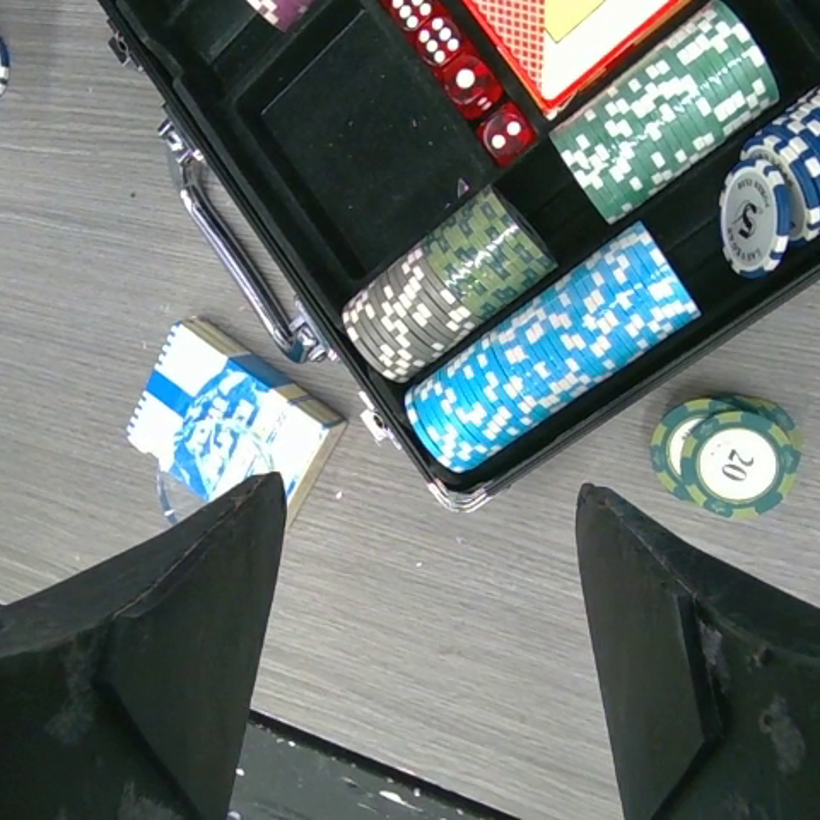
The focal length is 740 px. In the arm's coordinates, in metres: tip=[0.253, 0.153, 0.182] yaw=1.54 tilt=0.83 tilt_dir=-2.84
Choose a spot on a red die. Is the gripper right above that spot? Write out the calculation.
Red die: pixel (474, 86)
Going straight down, the gripper lands at: (557, 420)
Gap right in the picture ≈ -0.033 m
Gap up in the picture ≈ 0.125 m
Picture right, in the arm's axes = (cos(yaw), sin(yaw)) = (cos(1.54), sin(1.54)) = (0.031, 1.000)
Picture up, in the arm's axes = (-sin(yaw), cos(yaw)) = (-1.000, 0.031)
Move = gap right * picture right + gap up * picture up = -0.033 * (0.031, 1.000) + 0.125 * (-1.000, 0.031) = (-0.126, -0.029) m
Goal = tip + move = (0.253, 0.153) + (-0.126, -0.029) = (0.127, 0.124) m
Length of the move = sqrt((-0.126)^2 + (-0.029)^2) = 0.129 m
Lined up (within 0.02 m)? 0.129 >= 0.02, so no
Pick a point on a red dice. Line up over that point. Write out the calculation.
Red dice: pixel (438, 35)
Going straight down, the gripper lands at: (557, 420)
Gap right in the picture ≈ -0.047 m
Gap up in the picture ≈ 0.145 m
Picture right, in the arm's axes = (cos(yaw), sin(yaw)) = (cos(1.54), sin(1.54)) = (0.031, 1.000)
Picture up, in the arm's axes = (-sin(yaw), cos(yaw)) = (-1.000, 0.031)
Move = gap right * picture right + gap up * picture up = -0.047 * (0.031, 1.000) + 0.145 * (-1.000, 0.031) = (-0.146, -0.043) m
Goal = tip + move = (0.253, 0.153) + (-0.146, -0.043) = (0.107, 0.110) m
Length of the move = sqrt((-0.146)^2 + (-0.043)^2) = 0.152 m
Lined up already (within 0.02 m)? 0.152 >= 0.02, so no
